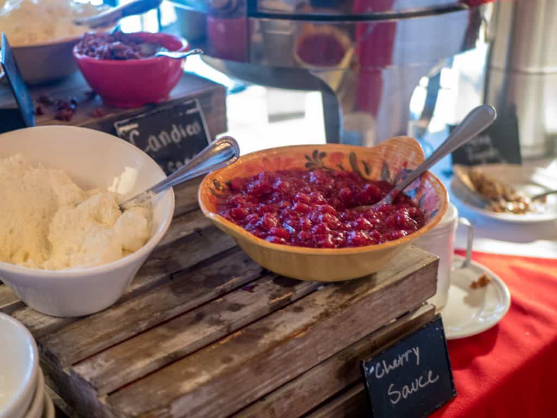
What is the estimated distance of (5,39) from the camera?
86 centimetres

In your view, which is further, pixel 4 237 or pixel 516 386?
pixel 516 386

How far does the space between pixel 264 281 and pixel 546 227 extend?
0.85 meters

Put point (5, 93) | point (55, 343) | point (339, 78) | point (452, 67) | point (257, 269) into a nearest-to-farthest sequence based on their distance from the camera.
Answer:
point (55, 343)
point (257, 269)
point (5, 93)
point (339, 78)
point (452, 67)

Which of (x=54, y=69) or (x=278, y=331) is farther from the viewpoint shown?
(x=54, y=69)

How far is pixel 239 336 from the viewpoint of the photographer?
0.68 meters

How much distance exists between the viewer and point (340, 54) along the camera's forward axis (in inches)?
46.1

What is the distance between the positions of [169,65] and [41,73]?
0.27 metres

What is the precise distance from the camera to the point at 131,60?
0.99 m

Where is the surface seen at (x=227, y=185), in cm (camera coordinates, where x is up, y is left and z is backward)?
(3, 7, -81)

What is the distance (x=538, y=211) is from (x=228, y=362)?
1.00 meters

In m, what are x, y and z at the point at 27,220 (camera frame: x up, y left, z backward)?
(-0.01, 0.29, -0.70)

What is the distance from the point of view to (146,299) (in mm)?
726

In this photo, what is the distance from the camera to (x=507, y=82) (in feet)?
5.76

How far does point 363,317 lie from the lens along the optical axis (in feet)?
2.46

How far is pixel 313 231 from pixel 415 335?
0.21 metres

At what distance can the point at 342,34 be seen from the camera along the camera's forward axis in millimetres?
1147

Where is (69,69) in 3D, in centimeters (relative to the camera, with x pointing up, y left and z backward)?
(27, 40, -114)

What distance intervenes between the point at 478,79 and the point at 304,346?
1.72 metres

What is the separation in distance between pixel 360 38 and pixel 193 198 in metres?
0.47

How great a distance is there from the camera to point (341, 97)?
125 centimetres

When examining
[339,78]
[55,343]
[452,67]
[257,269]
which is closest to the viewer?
[55,343]

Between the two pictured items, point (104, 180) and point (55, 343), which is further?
point (104, 180)
